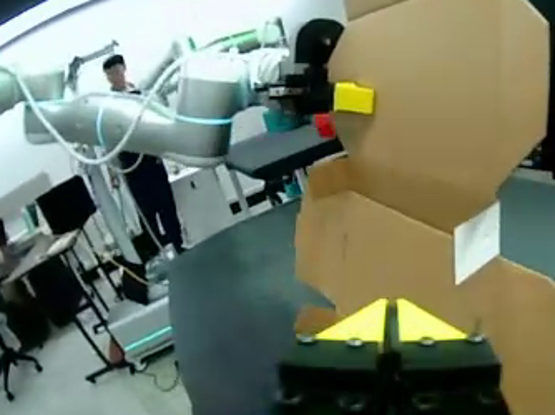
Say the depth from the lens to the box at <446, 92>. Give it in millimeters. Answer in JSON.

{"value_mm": 200}

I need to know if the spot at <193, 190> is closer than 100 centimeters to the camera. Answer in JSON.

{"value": false}

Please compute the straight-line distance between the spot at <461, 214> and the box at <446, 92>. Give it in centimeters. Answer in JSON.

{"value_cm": 8.6}

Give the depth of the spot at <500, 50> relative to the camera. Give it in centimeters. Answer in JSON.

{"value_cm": 15.0}

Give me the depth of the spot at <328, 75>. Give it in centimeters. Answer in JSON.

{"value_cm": 36.4}

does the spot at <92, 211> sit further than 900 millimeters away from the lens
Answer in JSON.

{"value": true}

